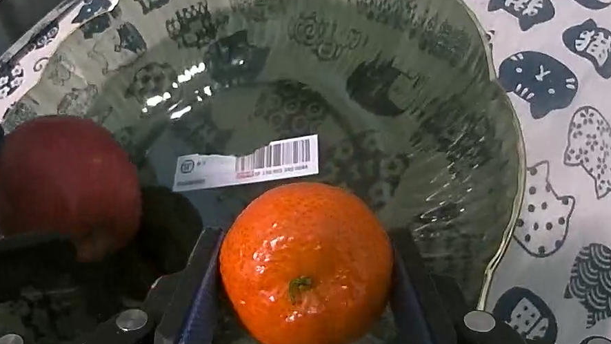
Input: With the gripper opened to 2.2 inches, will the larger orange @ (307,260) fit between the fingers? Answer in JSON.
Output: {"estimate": true}
